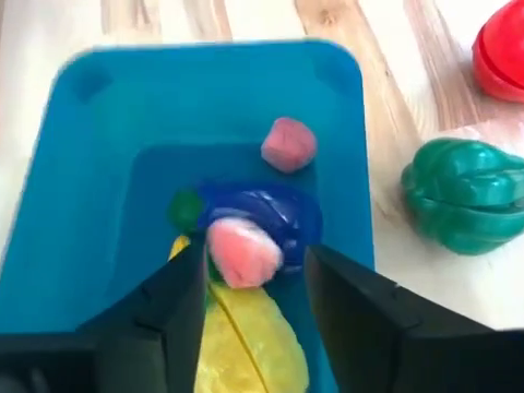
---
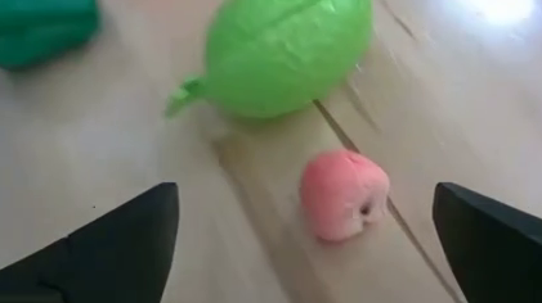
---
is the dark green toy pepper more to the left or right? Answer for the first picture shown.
right
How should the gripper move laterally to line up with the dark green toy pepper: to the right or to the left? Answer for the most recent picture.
left
